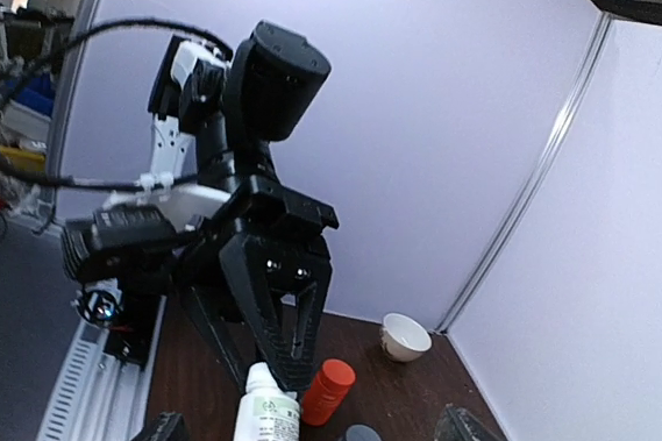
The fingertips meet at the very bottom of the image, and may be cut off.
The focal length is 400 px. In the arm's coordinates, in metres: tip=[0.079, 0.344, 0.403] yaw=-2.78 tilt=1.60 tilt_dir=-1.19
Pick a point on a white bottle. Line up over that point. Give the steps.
White bottle: pixel (267, 429)
Spot straight below the gripper: below the picture
Gap right in the picture ≈ 0.003 m
Gap up in the picture ≈ 0.048 m
Picture right, in the arm's axes = (cos(yaw), sin(yaw)) = (cos(-2.78), sin(-2.78)) = (-0.935, -0.354)
Picture up, in the arm's axes = (-sin(yaw), cos(yaw)) = (0.354, -0.935)
Move = gap right × picture right + gap up × picture up = 0.003 × (-0.935, -0.354) + 0.048 × (0.354, -0.935) = (0.014, -0.046) m
Goal = tip + move = (0.079, 0.344) + (0.014, -0.046) = (0.093, 0.298) m
Distance to move = √(0.014² + (-0.046)²) = 0.048 m
Already lined up (within 0.02 m)? 0.048 ≥ 0.02, so no
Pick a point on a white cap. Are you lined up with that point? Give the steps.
White cap: pixel (258, 377)
Spot straight below the gripper: below the picture
Gap right in the picture ≈ -0.005 m
Gap up in the picture ≈ 0.076 m
Picture right, in the arm's axes = (cos(yaw), sin(yaw)) = (cos(-2.78), sin(-2.78)) = (-0.935, -0.354)
Picture up, in the arm's axes = (-sin(yaw), cos(yaw)) = (0.354, -0.935)
Move = gap right × picture right + gap up × picture up = -0.005 × (-0.935, -0.354) + 0.076 × (0.354, -0.935) = (0.032, -0.069) m
Goal = tip + move = (0.079, 0.344) + (0.032, -0.069) = (0.111, 0.275) m
Distance to move = √(0.032² + (-0.069)²) = 0.076 m
Lined up (within 0.02 m)? 0.076 ≥ 0.02, so no
